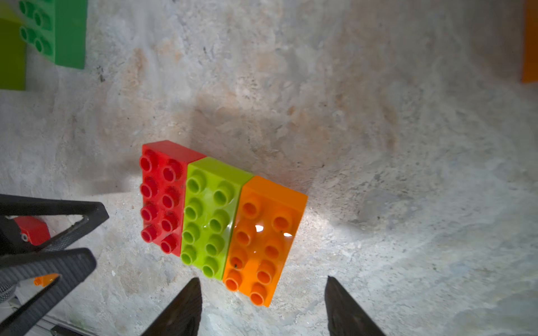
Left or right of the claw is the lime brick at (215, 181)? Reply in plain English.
That's left.
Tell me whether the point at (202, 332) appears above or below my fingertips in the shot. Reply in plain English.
The point at (202, 332) appears below the fingertips in the shot.
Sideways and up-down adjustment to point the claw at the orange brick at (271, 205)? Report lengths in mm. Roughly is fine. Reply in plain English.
About 4 millimeters right and 37 millimeters up.
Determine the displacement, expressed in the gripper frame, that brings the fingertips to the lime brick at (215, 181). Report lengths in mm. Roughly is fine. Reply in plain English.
Move the gripper 24 millimeters left, 43 millimeters up and 22 millimeters forward.
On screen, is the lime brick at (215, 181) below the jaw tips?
No.
